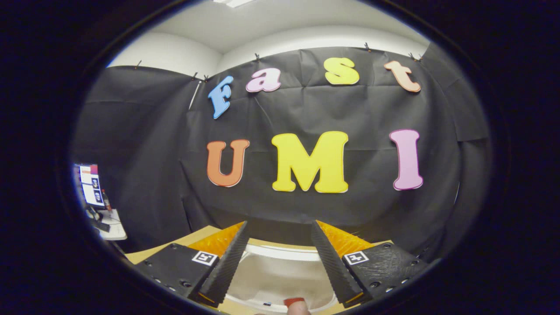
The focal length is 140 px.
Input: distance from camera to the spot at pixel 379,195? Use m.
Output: The spot at pixel 379,195 sits about 0.461 meters away.
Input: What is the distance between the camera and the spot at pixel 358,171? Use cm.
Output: It's 51.0 centimeters away.
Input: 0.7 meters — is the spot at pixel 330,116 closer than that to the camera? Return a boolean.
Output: True
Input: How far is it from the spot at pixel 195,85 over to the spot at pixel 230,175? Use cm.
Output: Close to 104.9 centimeters.
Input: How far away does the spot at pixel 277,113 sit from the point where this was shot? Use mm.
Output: 653 millimeters or so.
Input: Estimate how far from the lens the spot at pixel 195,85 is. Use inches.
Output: Roughly 35.8 inches from the viewpoint.
